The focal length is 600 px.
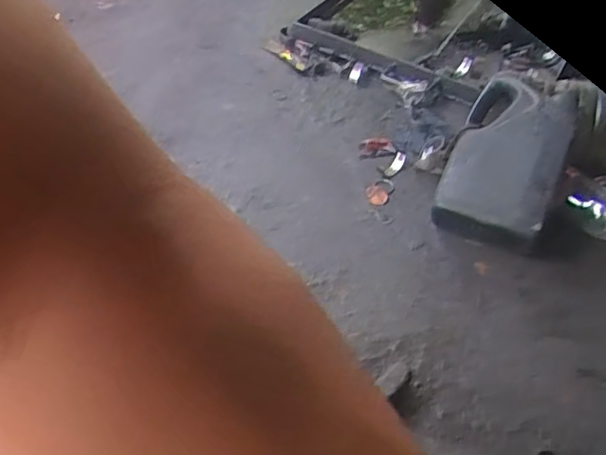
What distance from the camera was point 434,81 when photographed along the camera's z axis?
1384 mm

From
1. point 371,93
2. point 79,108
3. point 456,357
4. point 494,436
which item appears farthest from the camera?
point 371,93

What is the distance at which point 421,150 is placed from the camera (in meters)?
1.276

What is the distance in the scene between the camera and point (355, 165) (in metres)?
1.269

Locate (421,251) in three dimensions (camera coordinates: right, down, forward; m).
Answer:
(0.222, 0.046, 1.124)

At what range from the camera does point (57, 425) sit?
0.136 m

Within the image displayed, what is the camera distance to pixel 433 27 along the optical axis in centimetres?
157.4

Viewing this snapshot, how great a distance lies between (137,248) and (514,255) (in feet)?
3.542

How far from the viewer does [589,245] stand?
44.01 inches

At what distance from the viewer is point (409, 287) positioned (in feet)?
3.510

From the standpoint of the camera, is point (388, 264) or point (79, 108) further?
point (388, 264)

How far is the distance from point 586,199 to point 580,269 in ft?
0.436

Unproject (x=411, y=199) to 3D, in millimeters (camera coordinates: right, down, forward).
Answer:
(216, -56, 1183)

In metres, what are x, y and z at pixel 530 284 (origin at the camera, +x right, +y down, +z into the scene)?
(0.411, 0.104, 1.080)

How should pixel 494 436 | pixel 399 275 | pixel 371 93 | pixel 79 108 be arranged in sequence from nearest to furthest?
pixel 79 108, pixel 494 436, pixel 399 275, pixel 371 93

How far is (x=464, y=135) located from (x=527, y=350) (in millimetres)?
414

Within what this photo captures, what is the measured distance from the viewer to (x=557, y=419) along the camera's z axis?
91.0cm

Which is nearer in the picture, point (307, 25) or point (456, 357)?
point (456, 357)

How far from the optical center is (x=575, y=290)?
1.062 metres

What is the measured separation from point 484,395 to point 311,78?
85.6 cm

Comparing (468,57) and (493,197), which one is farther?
(468,57)

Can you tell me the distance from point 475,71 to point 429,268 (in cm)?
58.4

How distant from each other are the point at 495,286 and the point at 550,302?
3.76 inches
